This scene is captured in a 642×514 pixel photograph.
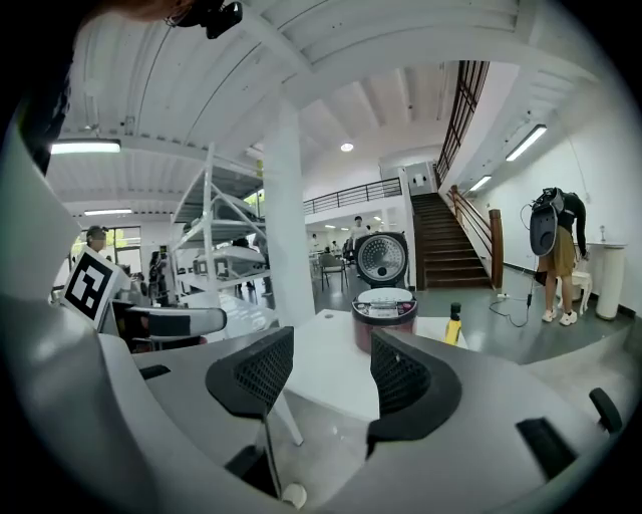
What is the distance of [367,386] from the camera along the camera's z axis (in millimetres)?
370

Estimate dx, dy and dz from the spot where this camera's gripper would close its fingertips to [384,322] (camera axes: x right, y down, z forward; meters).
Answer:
(0.172, 0.144, 0.304)

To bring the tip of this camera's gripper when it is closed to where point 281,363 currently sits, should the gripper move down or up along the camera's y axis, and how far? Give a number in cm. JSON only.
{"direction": "down", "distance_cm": 2.1}

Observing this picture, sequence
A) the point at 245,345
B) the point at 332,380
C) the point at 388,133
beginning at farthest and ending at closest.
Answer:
1. the point at 388,133
2. the point at 332,380
3. the point at 245,345

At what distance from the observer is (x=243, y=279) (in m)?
0.99

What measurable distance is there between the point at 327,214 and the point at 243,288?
460.3 cm

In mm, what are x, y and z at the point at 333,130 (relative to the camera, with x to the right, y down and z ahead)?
(183, -4715, 4694)

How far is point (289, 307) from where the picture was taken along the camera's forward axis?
1092 mm

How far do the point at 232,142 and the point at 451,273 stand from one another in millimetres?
4114

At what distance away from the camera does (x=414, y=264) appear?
2336 mm

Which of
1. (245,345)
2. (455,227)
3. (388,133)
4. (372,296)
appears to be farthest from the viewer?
(388,133)

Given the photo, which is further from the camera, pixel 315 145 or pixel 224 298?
pixel 315 145

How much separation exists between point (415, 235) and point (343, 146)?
16.693 ft

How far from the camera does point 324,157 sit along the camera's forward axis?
20.062ft

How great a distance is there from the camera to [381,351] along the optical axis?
88mm

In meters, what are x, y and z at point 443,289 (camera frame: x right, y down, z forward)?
(1.978, 0.576, 2.201)

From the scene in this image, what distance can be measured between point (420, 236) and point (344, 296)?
67.64 inches

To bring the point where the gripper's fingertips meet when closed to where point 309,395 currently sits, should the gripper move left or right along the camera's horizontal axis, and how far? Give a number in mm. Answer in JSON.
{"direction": "left", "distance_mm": 51}

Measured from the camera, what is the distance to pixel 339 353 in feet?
1.77

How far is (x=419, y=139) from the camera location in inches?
169.68

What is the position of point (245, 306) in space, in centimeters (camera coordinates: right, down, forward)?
(-92.1, 56.0, 150.3)

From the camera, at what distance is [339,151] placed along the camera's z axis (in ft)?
18.99

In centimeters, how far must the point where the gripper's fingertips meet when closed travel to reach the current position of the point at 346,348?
57.2

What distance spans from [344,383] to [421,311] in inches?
72.17

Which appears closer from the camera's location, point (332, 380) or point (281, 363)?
point (281, 363)

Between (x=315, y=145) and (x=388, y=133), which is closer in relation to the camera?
(x=388, y=133)

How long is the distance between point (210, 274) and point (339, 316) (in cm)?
83.9
